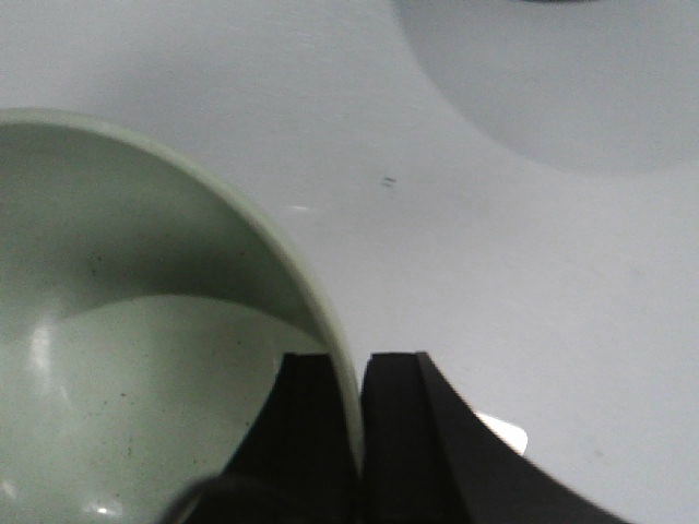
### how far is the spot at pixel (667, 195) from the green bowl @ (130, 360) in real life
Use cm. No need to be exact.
22 centimetres

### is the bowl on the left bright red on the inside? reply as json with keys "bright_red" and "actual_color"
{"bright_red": false, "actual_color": "pale grayish green"}

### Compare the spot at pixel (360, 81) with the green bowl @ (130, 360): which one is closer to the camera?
The green bowl @ (130, 360)

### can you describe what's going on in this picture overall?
a pale green bowl with a few dark specks inside takes up the left side, sitting on a whitish surface. dark gripper fingers come in from the bottom on either side of the bowl's rim. there's also a pale rounded shape at the top right.

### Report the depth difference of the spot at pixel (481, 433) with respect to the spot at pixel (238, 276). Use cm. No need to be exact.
-8 centimetres

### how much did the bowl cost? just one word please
unknown

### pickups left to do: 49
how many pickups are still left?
there are 49 pickups left to do.

